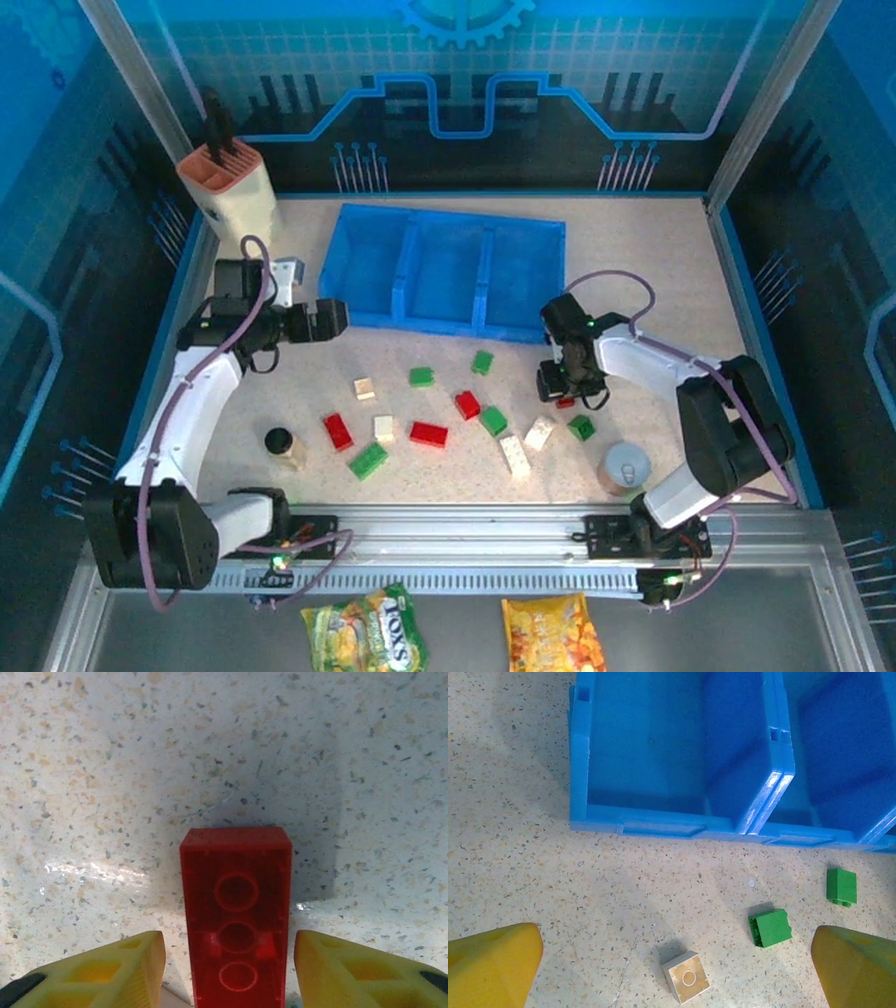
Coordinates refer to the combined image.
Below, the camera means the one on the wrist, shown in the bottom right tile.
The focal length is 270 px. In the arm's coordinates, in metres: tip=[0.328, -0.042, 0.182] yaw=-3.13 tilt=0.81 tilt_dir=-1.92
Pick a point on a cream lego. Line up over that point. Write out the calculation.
Cream lego: at (686, 976)
Going straight down, the gripper lands at: (612, 923)
Error right in the image ≈ 0.063 m
Error up in the image ≈ -0.045 m
Image right, in the arm's axes = (cos(yaw), sin(yaw)) = (cos(-3.13), sin(-3.13)) = (-1.000, -0.012)
Image up, in the arm's axes = (-sin(yaw), cos(yaw)) = (0.012, -1.000)
Move = error right · image right + error up · image up = 0.063 · (-1.000, -0.012) + (-0.045) · (0.012, -1.000) = (-0.064, 0.044) m
Goal = tip + move = (0.328, -0.042) + (-0.064, 0.044) = (0.264, 0.002) m
Length of the move = √((-0.064)² + 0.044²) = 0.078 m
Lined up to begin with (within 0.02 m)? 0.078 ≥ 0.02, so no
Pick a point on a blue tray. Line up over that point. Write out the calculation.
Blue tray: at (658, 822)
Going straight down, the gripper lands at: (612, 923)
Error right in the image ≈ 0.025 m
Error up in the image ≈ 0.082 m
Image right, in the arm's axes = (cos(yaw), sin(yaw)) = (cos(-3.13), sin(-3.13)) = (-1.000, -0.012)
Image up, in the arm's axes = (-sin(yaw), cos(yaw)) = (0.012, -1.000)
Move = error right · image right + error up · image up = 0.025 · (-1.000, -0.012) + 0.082 · (0.012, -1.000) = (-0.024, -0.082) m
Goal = tip + move = (0.328, -0.042) + (-0.024, -0.082) = (0.304, -0.124) m
Length of the move = √((-0.024)² + (-0.082)²) = 0.085 m
Lined up to begin with (within 0.02 m)? 0.085 ≥ 0.02, so no
